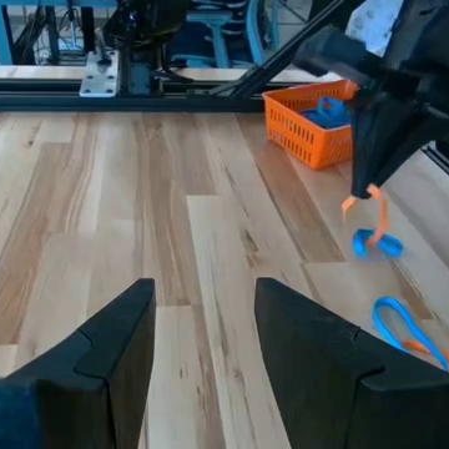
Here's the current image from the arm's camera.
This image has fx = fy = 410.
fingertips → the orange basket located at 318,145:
15 in
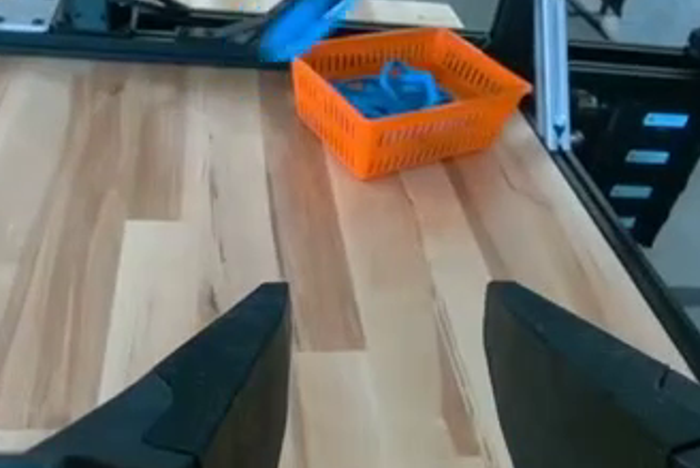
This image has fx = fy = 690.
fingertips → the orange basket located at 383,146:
14 in
